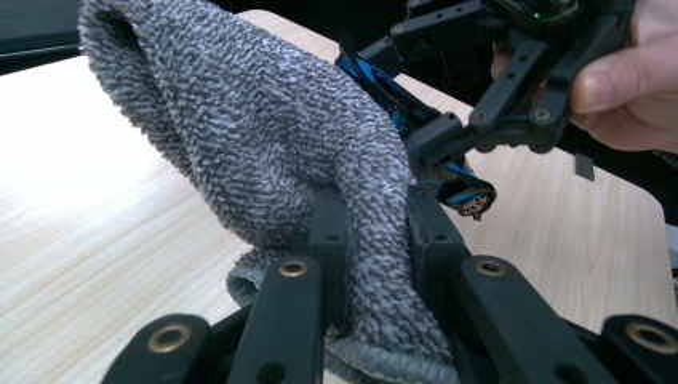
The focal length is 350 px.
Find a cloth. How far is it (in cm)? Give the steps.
Position in the image: (255, 136)
Edges: (221, 221), (388, 117)
Size in pixels = sqrt((388 - 221)^2 + (221 - 117)^2) = 197 px
True size ≈ 6.1 cm
Distance = focal length * true size / size in pixels = 350 * 6.1 / 197 = 10.8 cm
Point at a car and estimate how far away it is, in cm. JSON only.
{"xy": [448, 181], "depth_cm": 19.7}
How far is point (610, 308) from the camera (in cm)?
27.4
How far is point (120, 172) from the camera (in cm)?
27.1
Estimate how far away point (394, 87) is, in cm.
18.0
